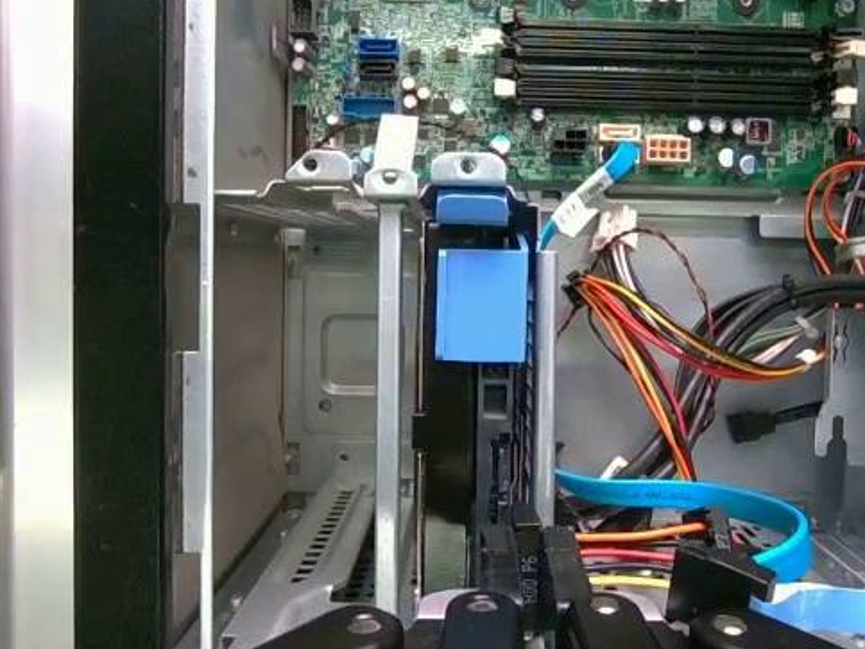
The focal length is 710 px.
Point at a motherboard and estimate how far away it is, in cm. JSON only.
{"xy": [543, 0], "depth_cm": 30.4}
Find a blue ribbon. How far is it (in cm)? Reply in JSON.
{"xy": [788, 560], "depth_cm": 13.5}
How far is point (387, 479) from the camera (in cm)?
17.0
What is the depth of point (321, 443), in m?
0.319
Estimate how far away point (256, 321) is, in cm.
27.4
